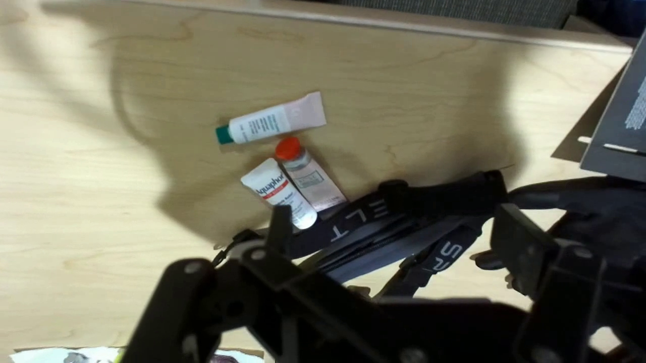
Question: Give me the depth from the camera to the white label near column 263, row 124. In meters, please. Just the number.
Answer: 0.23

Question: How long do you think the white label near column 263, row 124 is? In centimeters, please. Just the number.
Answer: 4

